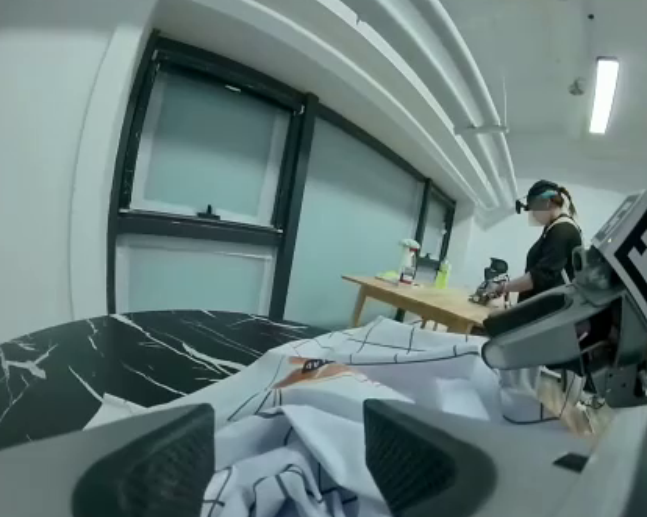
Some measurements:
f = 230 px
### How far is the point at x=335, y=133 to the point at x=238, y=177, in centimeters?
76.9 centimeters

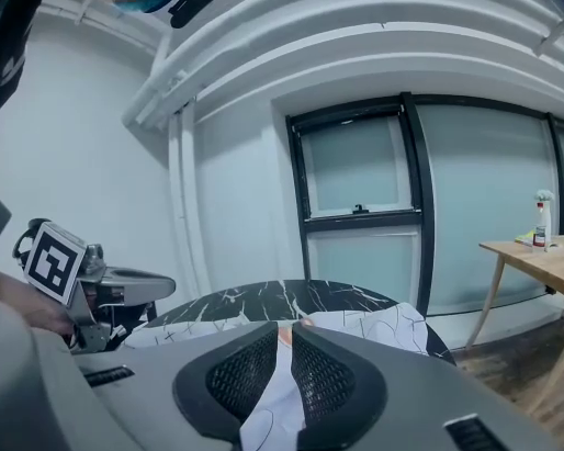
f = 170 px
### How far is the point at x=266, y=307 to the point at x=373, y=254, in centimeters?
97.4 centimeters

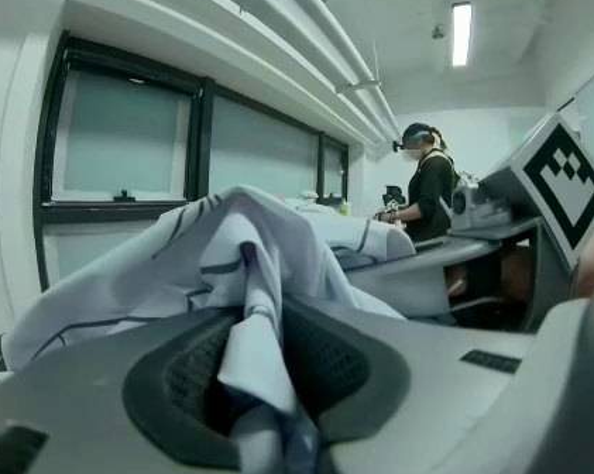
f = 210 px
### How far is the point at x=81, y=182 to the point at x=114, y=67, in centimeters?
62.7 centimeters

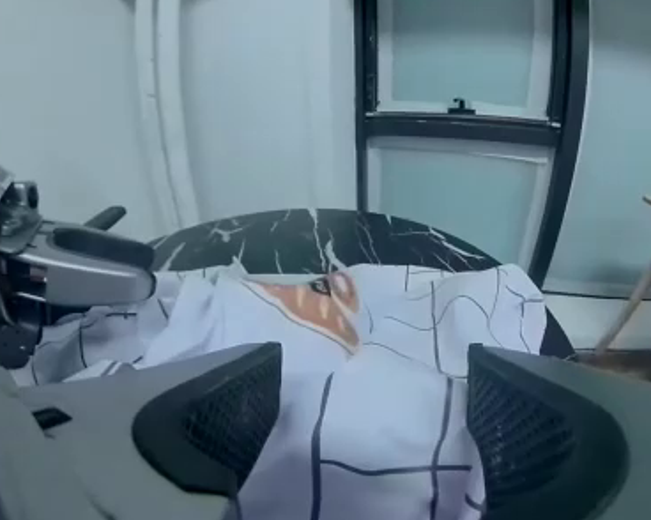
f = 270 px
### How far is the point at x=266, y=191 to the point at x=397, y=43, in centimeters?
87.6 centimeters

